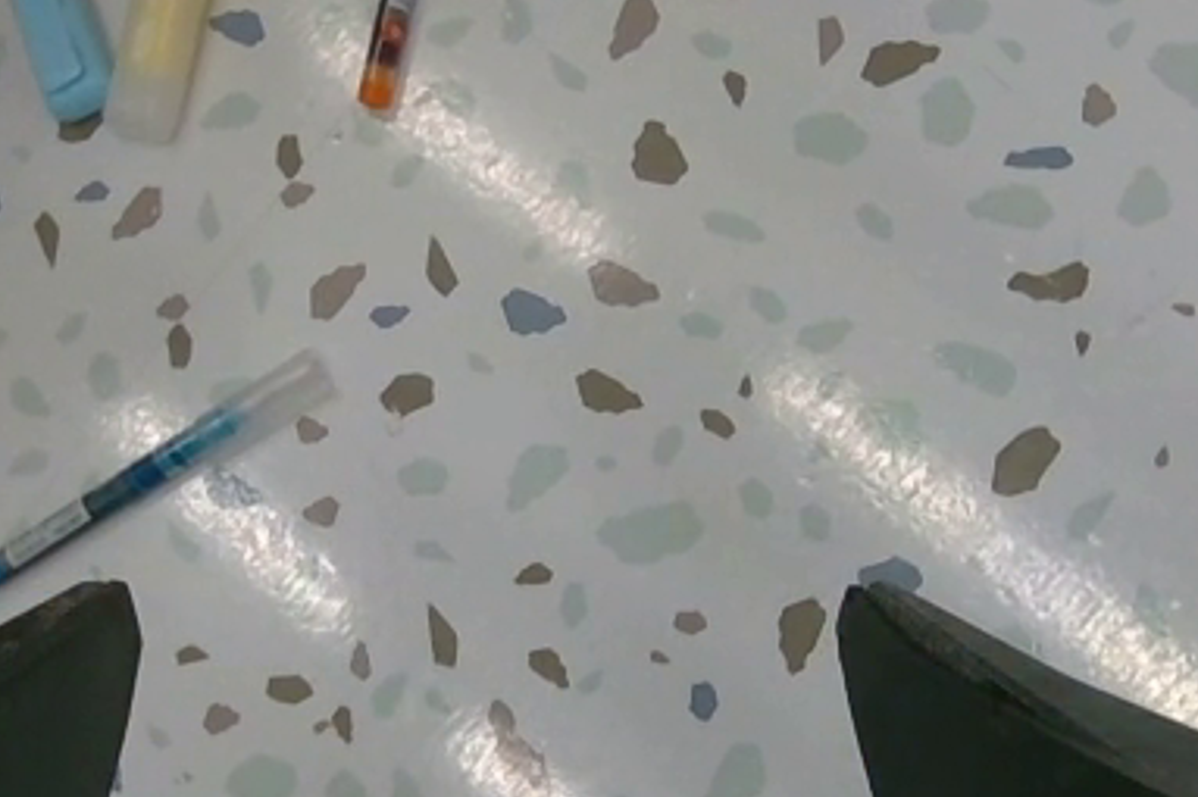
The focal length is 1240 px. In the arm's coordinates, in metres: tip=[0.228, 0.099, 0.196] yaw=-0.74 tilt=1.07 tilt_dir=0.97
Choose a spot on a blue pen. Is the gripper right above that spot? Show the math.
Blue pen: at (292, 392)
Spot straight below the gripper: (662, 646)
Gap right in the image: about -0.105 m
Gap up in the image: about 0.073 m
Image right, in the arm's axes = (cos(yaw), sin(yaw)) = (cos(-0.74), sin(-0.74)) = (0.738, -0.674)
Image up, in the arm's axes = (-sin(yaw), cos(yaw)) = (0.674, 0.738)
Move = gap right * image right + gap up * image up = -0.105 * (0.738, -0.674) + 0.073 * (0.674, 0.738) = (-0.028, 0.125) m
Target = tip + move = (0.228, 0.099) + (-0.028, 0.125) = (0.200, 0.224) m
Length of the move = sqrt((-0.028)^2 + 0.125^2) = 0.128 m
Lined up (within 0.02 m)? 0.128 >= 0.02, so no
